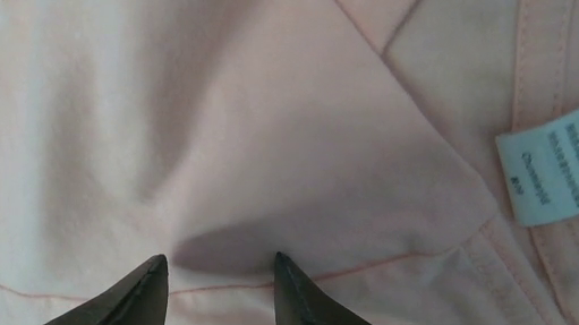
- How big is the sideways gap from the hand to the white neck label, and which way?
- About 85 mm to the right.
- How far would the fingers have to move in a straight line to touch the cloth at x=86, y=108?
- Approximately 69 mm.
